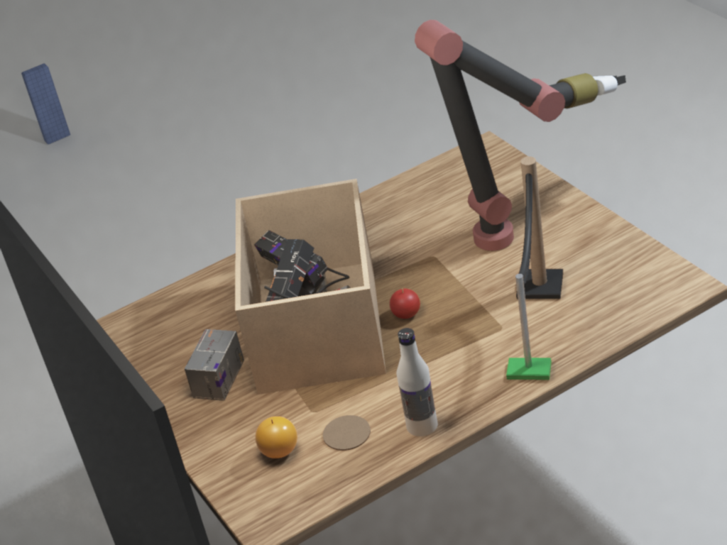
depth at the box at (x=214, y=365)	2.77 m
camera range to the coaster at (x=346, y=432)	2.68 m
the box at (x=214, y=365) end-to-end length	0.15 m
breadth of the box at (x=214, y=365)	0.10 m
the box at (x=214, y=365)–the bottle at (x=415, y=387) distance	0.44 m
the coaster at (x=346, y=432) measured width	0.09 m
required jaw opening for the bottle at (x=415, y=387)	0.06 m
